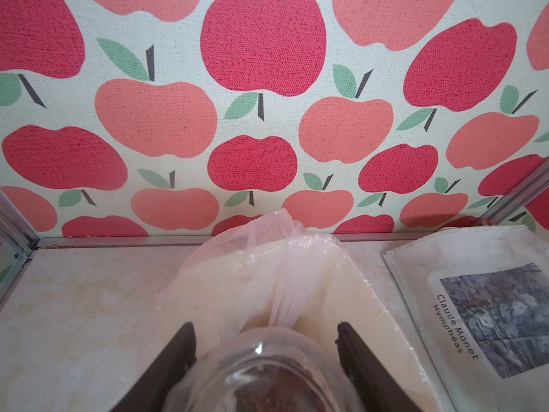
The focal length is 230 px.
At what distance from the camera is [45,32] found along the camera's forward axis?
28.0 centimetres

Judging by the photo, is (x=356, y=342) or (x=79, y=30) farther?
(x=79, y=30)

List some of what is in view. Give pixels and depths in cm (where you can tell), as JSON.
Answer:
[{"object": "plastic liner", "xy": [272, 256], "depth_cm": 26.0}, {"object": "Monet print bag", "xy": [494, 321], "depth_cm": 43.4}, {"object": "held jar", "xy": [262, 378]}]

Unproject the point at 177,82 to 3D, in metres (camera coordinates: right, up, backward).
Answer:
(-0.150, 0.179, -0.348)

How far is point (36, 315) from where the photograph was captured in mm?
401

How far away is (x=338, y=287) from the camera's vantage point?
27.4cm

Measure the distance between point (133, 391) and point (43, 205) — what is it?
592mm

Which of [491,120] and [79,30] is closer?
[79,30]

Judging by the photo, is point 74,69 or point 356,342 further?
point 74,69

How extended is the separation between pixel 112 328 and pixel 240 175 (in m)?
0.353

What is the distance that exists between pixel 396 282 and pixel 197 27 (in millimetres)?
616

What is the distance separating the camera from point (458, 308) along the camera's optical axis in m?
0.455

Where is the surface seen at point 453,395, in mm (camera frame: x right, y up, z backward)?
(318, -315, -426)

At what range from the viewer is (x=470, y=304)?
0.453 m

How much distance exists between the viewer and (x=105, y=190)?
0.455 m

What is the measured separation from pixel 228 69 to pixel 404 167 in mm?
431

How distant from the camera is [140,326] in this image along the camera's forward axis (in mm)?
418

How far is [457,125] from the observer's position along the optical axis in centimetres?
48.3
